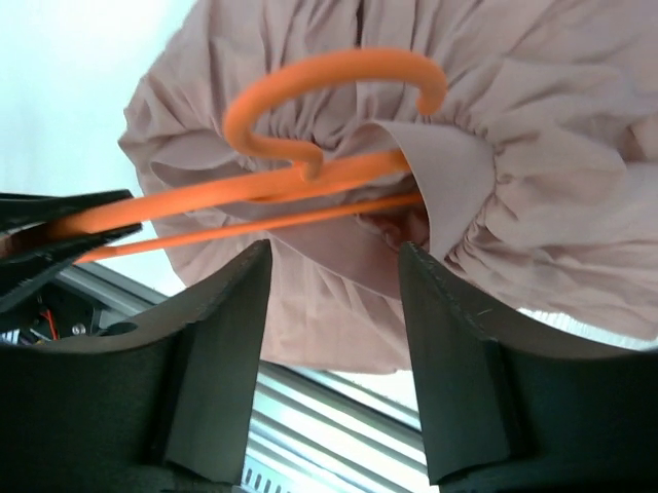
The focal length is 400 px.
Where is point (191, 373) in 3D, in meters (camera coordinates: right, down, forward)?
(-0.026, 0.022, 0.078)

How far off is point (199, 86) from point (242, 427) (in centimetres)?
16.9

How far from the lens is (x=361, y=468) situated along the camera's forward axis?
1.150 feet

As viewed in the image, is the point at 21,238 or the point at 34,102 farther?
the point at 34,102

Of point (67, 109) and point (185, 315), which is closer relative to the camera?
point (185, 315)

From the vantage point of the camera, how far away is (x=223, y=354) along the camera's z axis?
0.096 metres

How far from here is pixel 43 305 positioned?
44.3 centimetres

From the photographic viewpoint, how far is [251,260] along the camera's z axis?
5.15 inches

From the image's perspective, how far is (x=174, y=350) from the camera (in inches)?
2.84

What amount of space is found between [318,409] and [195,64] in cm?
28.2

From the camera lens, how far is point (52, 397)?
4.6 cm

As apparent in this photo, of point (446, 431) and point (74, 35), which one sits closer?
point (446, 431)

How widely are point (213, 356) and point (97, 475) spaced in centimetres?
3.5

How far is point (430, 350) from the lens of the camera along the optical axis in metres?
0.107

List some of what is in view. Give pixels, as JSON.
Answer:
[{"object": "skirt", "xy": [339, 277]}]

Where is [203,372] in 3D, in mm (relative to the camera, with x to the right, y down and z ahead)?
(-26, 24, 84)

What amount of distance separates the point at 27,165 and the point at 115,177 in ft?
0.427

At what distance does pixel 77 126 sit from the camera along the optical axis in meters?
0.456
